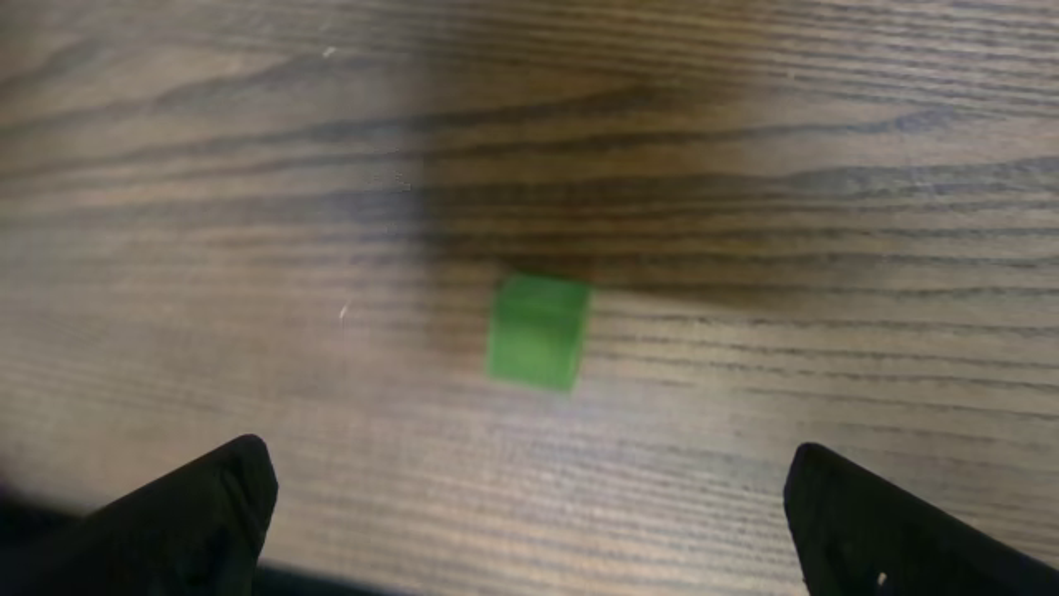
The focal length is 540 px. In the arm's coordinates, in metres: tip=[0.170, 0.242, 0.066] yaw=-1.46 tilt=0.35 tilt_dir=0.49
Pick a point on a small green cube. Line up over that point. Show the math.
Small green cube: pixel (541, 331)
Where the gripper would land: (573, 352)
Error right in the picture ~ -0.009 m
Error up in the picture ~ 0.005 m
Picture right, in the arm's axes = (cos(yaw), sin(yaw)) = (cos(-1.46), sin(-1.46)) = (0.111, -0.994)
Picture up, in the arm's axes = (-sin(yaw), cos(yaw)) = (0.994, 0.111)
Move = error right * picture right + error up * picture up = -0.009 * (0.111, -0.994) + 0.005 * (0.994, 0.111) = (0.004, 0.010) m
Goal = tip + move = (0.170, 0.242) + (0.004, 0.010) = (0.174, 0.252) m
Distance to move = sqrt(0.004**2 + 0.010**2) = 0.011 m
Lined up before the move (within 0.02 m)? 0.011 < 0.02, so yes
